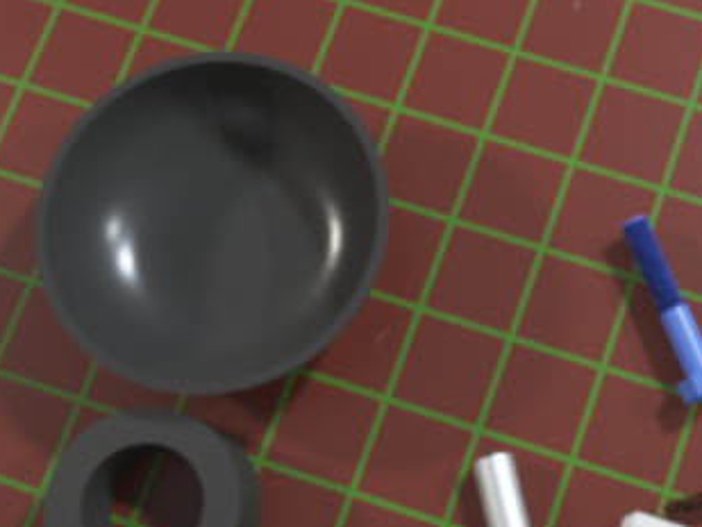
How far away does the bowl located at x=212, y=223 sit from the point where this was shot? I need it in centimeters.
35.9 centimeters.
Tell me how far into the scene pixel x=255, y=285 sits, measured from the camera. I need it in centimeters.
35.1 centimeters.
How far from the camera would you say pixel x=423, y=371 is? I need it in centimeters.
33.9 centimeters.
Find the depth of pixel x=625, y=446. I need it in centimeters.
32.1 centimeters.
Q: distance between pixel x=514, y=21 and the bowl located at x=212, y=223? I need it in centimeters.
10.5 centimeters.
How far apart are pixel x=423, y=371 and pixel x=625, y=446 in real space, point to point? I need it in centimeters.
5.9 centimeters.
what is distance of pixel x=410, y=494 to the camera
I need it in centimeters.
33.1 centimeters.
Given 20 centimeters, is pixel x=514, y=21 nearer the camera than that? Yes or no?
No.
